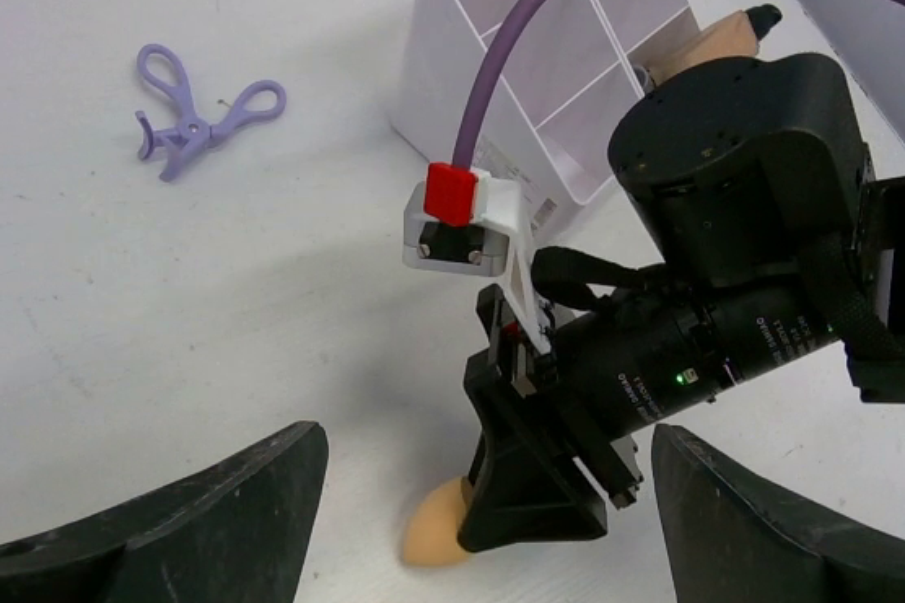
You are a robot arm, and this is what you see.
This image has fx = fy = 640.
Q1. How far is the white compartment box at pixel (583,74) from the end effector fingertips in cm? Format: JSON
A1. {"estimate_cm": 34.5}

